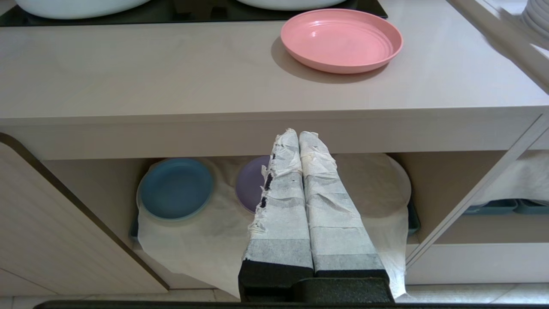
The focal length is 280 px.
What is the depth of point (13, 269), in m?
0.766
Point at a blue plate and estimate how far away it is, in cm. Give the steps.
Position in the image: (176, 188)
Endpoints: (145, 208), (207, 167)
Size in pixels = √((207 - 145)² + (208 - 167)²) = 74 px
Actual size ≈ 19.0 cm
Distance = focal length × actual size / size in pixels = 280 × 19.0 / 74 = 71.9 cm
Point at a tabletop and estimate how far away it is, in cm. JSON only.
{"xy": [172, 73], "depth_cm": 43.0}
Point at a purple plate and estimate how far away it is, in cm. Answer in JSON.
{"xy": [253, 182], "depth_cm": 77.6}
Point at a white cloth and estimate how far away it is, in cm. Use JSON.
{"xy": [206, 240], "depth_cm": 70.7}
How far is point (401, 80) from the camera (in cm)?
41.1
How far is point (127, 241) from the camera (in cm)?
69.6
